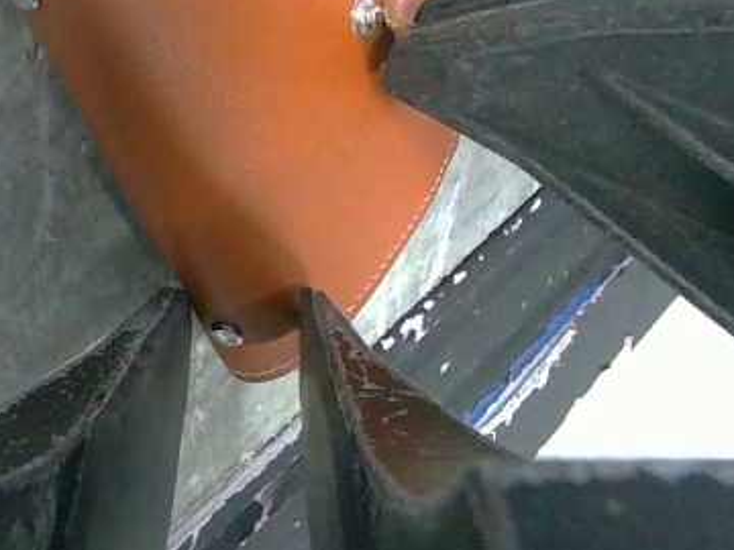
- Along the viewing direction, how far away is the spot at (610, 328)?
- 33.5 centimetres
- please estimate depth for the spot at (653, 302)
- 36.1 centimetres
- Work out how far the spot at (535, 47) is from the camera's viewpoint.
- 11.9 centimetres
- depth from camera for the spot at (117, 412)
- 8.6 centimetres
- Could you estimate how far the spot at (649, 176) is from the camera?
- 13.2 centimetres
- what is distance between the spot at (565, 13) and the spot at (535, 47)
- 0.6 centimetres
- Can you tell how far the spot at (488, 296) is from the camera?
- 25.7 centimetres
